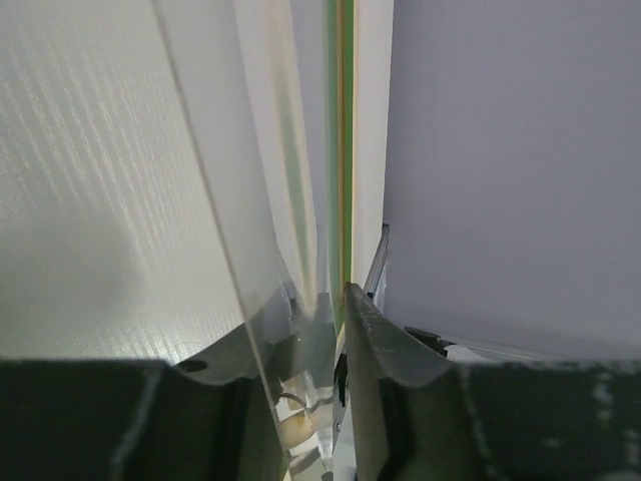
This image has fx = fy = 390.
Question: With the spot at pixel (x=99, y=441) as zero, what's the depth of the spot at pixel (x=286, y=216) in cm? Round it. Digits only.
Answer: 24

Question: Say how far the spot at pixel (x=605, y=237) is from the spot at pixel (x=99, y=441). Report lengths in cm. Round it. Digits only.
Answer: 87

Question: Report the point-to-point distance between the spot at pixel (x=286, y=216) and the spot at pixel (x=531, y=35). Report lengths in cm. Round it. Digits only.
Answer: 58

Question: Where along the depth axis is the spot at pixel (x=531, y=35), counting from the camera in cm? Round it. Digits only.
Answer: 62

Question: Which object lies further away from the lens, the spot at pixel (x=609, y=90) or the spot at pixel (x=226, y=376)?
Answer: spot at pixel (x=609, y=90)

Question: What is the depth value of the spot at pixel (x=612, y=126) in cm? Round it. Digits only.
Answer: 64

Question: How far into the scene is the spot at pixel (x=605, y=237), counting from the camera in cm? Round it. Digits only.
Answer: 72

